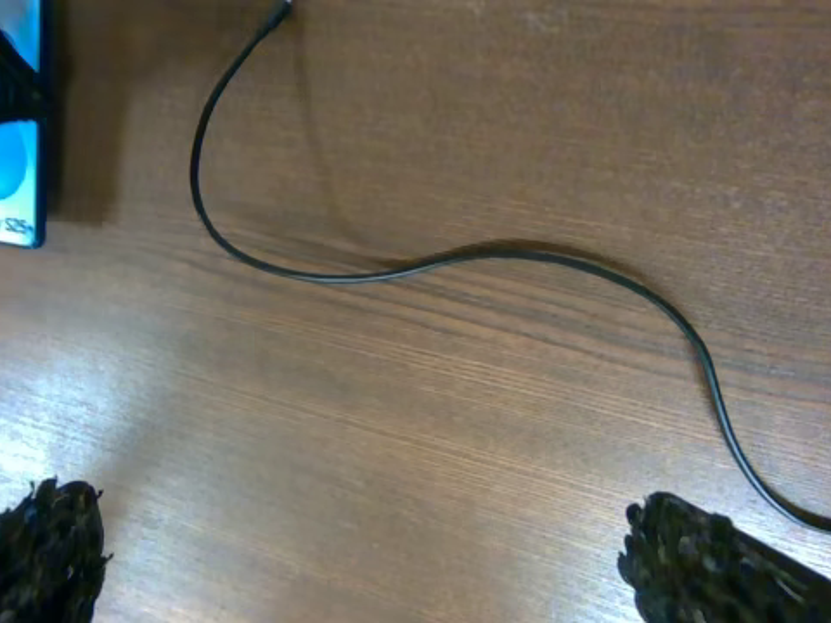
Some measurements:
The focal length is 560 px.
Q1. How far is the phone beyond where the jaws currently end, along the gripper axis? (Unit: cm)
A1. 27.7 centimeters.

Q2. Could you work out how far sideways the hand has to go to line up with the phone? (Unit: cm)
A2. Left by 24.0 centimeters.

